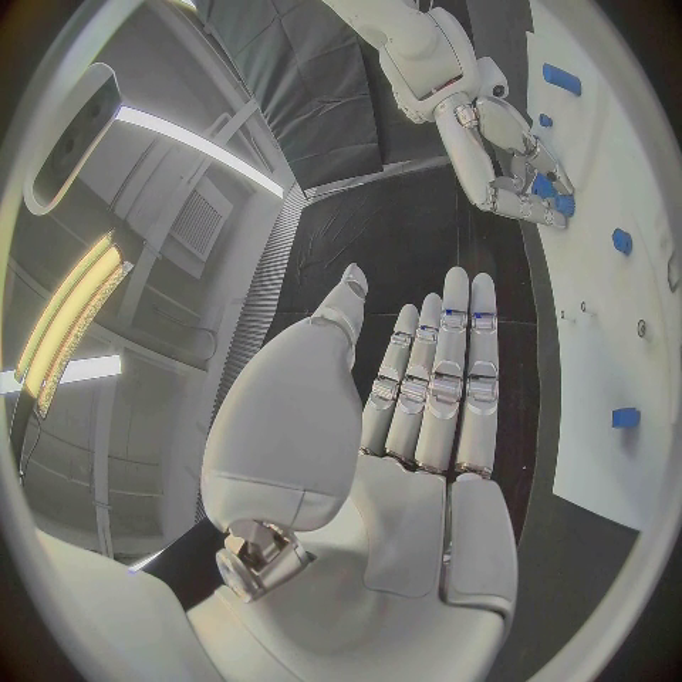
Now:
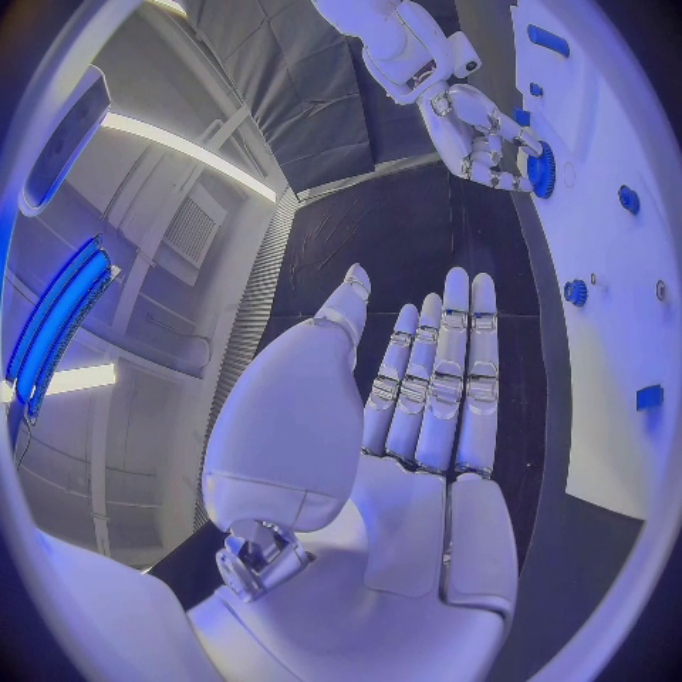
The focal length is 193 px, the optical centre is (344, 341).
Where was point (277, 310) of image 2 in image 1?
[283, 306]
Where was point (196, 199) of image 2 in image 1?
[203, 192]
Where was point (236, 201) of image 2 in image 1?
[243, 195]
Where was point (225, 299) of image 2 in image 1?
[230, 292]
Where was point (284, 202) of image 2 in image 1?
[292, 198]
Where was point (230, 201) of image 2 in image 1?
[237, 194]
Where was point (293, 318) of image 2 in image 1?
[297, 315]
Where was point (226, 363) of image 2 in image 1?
[231, 356]
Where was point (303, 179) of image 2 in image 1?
[311, 177]
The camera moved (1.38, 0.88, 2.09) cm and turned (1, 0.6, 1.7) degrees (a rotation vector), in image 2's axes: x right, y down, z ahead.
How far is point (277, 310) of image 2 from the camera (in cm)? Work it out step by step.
Match in image 1: (283, 306)
Lens distortion: small
With the camera's turn undone = (283, 306) rotated by (-1, -0.6, -1.7) degrees = (280, 311)
Shift in x = 280 - 277 = 3 px, too small to triangulate
Estimated depth ≈ 112.5 cm
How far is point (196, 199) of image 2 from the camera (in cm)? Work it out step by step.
Match in image 1: (203, 192)
Lens distortion: too large to triangulate
Estimated depth ≈ 143.5 cm
